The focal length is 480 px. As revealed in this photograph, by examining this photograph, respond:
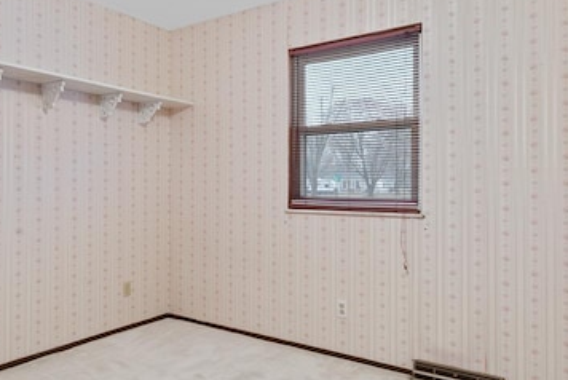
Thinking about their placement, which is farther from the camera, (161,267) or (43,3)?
(161,267)

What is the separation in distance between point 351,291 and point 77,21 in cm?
275

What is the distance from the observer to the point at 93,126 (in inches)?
136

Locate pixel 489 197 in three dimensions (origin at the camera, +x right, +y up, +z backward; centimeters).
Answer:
(115, -4, -285)

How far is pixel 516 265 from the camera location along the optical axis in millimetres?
2783

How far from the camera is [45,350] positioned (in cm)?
315

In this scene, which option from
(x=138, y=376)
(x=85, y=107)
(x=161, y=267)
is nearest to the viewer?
(x=138, y=376)

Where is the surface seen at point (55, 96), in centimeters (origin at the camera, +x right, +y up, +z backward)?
(-156, 64, -306)

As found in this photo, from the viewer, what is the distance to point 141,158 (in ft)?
12.7

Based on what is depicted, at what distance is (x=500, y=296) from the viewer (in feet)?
9.28

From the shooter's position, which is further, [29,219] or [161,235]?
[161,235]

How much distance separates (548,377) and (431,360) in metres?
0.58

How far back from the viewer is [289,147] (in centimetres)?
356

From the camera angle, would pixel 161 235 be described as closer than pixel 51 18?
No

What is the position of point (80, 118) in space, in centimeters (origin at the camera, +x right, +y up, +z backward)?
(-151, 53, -337)

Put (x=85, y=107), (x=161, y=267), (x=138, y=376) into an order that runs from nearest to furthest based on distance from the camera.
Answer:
(x=138, y=376) → (x=85, y=107) → (x=161, y=267)

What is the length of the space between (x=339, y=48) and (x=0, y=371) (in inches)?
122

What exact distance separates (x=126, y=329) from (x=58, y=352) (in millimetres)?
615

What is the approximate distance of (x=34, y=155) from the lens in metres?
3.07

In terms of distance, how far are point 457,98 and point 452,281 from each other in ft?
3.56

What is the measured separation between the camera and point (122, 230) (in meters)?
3.72

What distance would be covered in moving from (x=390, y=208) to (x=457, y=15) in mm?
1231

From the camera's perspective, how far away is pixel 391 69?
3205 millimetres
